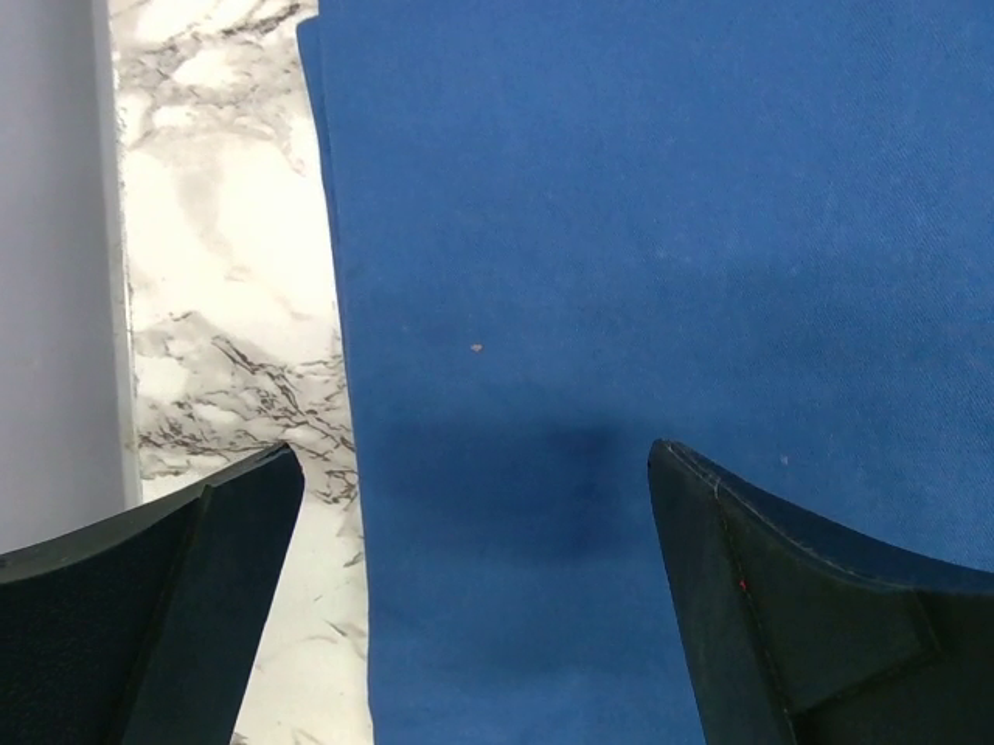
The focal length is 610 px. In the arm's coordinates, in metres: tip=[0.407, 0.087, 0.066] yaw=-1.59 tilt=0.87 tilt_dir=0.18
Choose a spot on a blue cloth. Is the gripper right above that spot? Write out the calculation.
Blue cloth: at (629, 224)
Where the gripper would land: (512, 434)
Gap right in the picture ≈ 0.037 m
Gap up in the picture ≈ 0.065 m
Picture right, in the arm's axes = (cos(yaw), sin(yaw)) = (cos(-1.59), sin(-1.59)) = (-0.019, -1.000)
Picture up, in the arm's axes = (-sin(yaw), cos(yaw)) = (1.000, -0.019)
Move = gap right × picture right + gap up × picture up = 0.037 × (-0.019, -1.000) + 0.065 × (1.000, -0.019) = (0.064, -0.038) m
Goal = tip + move = (0.407, 0.087) + (0.064, -0.038) = (0.471, 0.049) m
Distance to move = √(0.064² + (-0.038)²) = 0.074 m
Lined up (within 0.02 m)? 0.074 ≥ 0.02, so no
